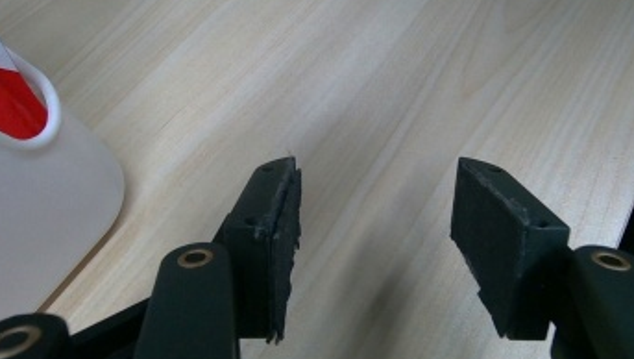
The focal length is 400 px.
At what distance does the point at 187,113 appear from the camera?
168 millimetres

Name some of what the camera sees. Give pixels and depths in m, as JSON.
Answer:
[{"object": "pale wooden table", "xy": [431, 54], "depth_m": 0.166}]

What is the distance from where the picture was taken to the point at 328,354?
0.420 ft

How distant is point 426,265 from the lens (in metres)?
0.134

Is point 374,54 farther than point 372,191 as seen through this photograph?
Yes

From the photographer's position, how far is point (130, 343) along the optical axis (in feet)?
0.223

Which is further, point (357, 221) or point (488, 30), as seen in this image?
point (488, 30)

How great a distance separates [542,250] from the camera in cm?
6.8

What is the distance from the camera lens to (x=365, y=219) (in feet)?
0.468

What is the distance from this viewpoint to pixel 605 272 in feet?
0.199

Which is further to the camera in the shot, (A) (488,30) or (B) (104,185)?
(A) (488,30)

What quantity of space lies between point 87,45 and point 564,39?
21.2 cm

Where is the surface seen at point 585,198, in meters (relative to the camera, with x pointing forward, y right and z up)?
(0.137, 0.096, -0.007)

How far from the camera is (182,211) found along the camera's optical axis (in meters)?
0.151

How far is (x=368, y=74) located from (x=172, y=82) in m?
0.084

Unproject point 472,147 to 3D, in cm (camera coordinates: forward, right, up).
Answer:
(14.9, 5.9, 1.2)

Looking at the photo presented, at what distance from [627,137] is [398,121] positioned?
0.087m

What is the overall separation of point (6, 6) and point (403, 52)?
7.69 inches
